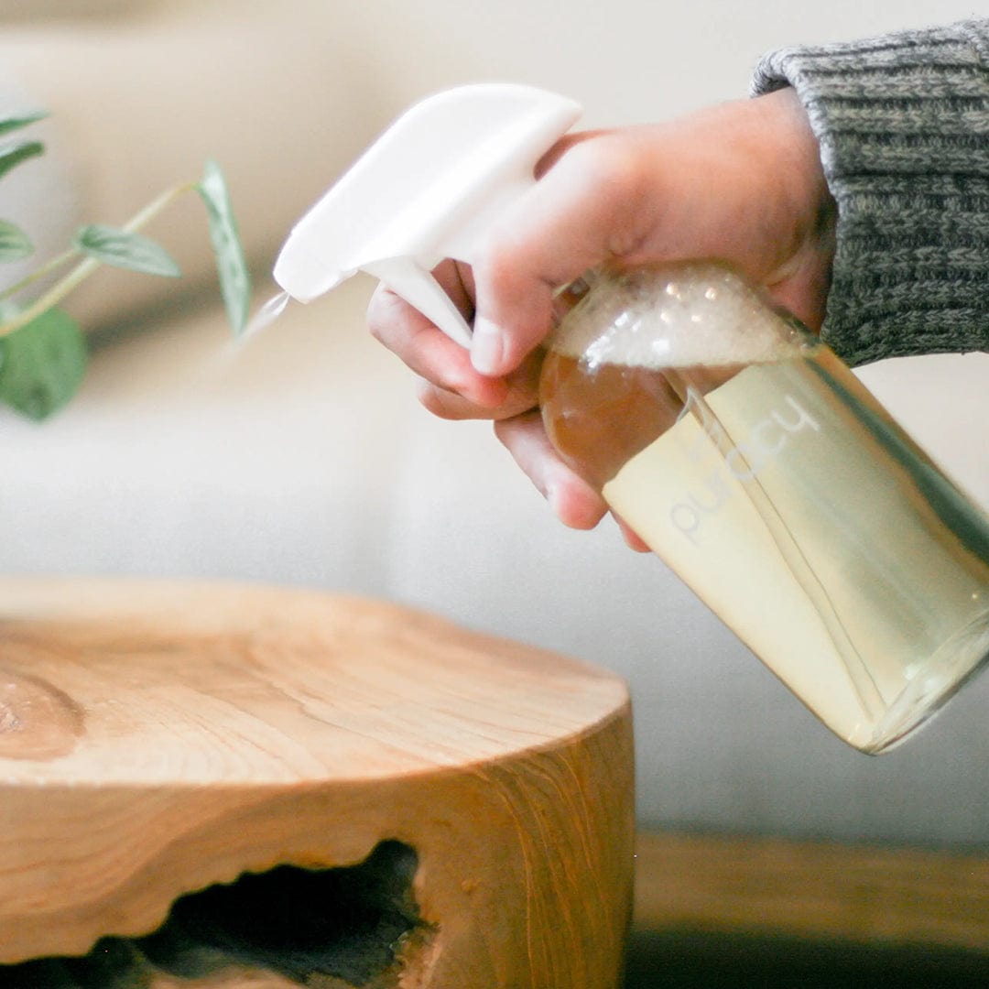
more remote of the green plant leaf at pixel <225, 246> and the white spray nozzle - The green plant leaf
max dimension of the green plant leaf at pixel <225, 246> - 6 centimeters
